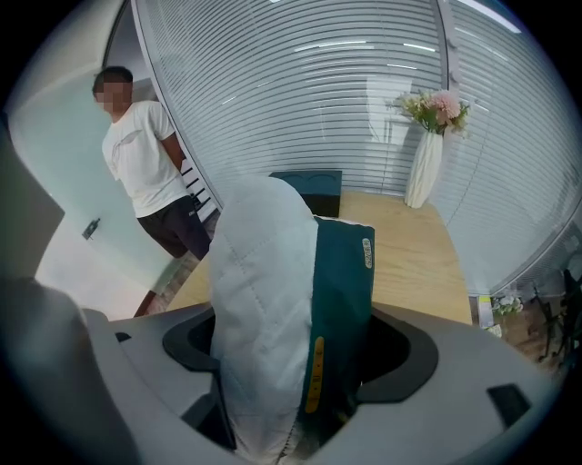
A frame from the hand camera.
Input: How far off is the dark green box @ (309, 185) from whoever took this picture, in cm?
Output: 35.8 cm, roughly.
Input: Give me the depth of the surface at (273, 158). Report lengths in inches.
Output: 19.7 in, roughly.
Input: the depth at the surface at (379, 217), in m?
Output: Roughly 0.342 m from the viewpoint.
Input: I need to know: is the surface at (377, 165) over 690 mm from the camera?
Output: No.
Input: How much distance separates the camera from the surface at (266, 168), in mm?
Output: Depth: 547 mm.
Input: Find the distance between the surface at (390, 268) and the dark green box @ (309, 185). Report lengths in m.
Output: The distance is about 0.279 m.
